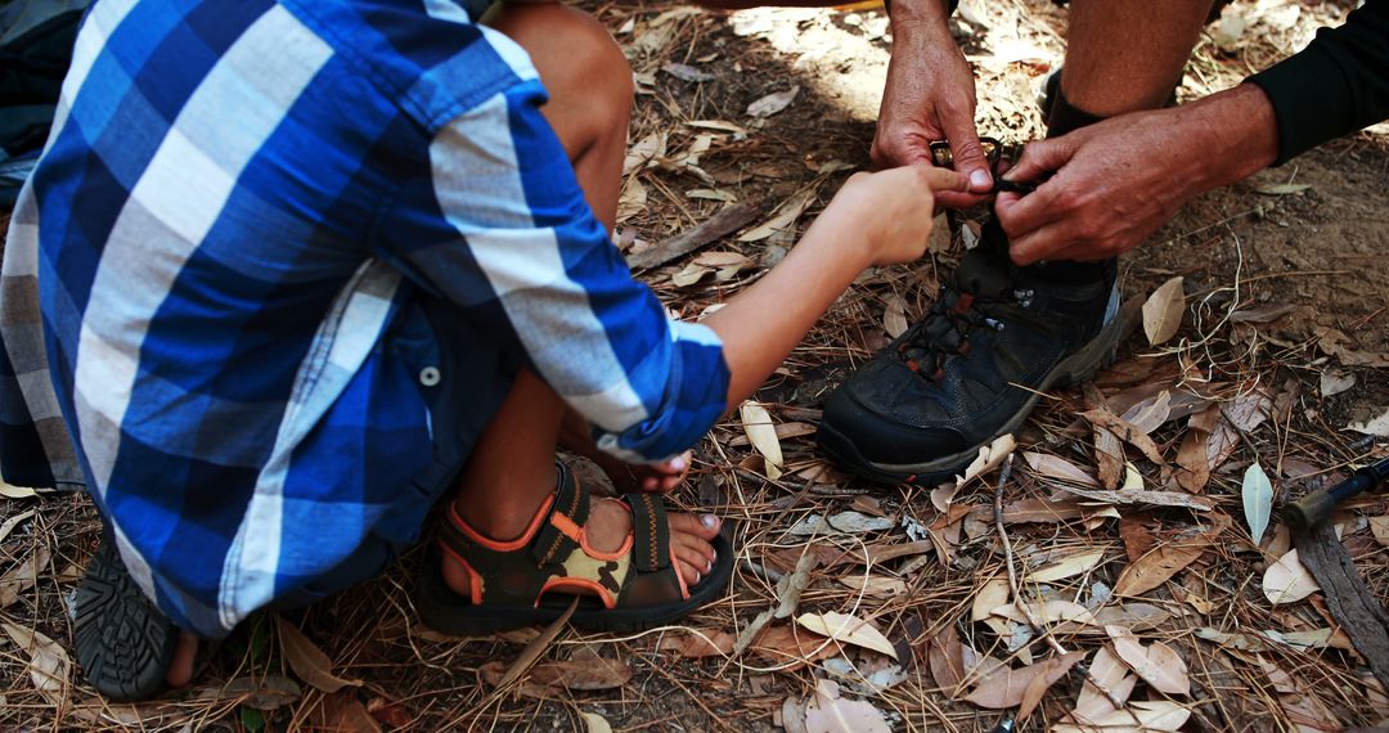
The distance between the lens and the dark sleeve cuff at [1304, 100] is 91.5 centimetres.
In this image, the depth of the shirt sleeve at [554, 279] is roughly 70.2 centimetres.
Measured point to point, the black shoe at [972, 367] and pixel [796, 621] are 25.1 centimetres apart.
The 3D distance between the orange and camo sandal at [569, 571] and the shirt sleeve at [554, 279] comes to 27.8 centimetres.
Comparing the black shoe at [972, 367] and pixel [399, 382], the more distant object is the black shoe at [972, 367].
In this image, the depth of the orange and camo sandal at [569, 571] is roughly 91.0 centimetres.
